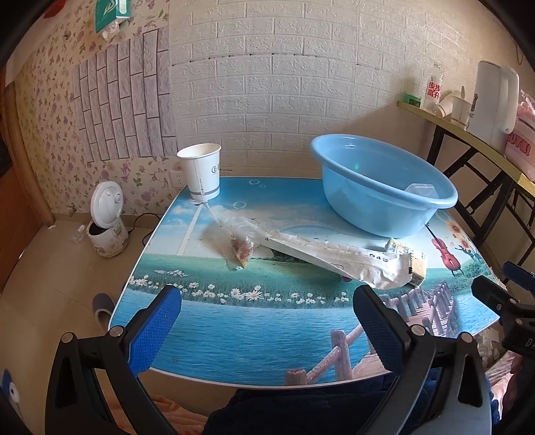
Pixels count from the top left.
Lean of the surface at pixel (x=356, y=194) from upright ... 16 deg
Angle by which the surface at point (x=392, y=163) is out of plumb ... 26 deg
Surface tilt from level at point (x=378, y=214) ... 75 deg
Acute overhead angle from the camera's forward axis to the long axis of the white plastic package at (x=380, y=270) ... 64 deg
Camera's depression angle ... 37 deg
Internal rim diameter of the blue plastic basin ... 24.1 cm
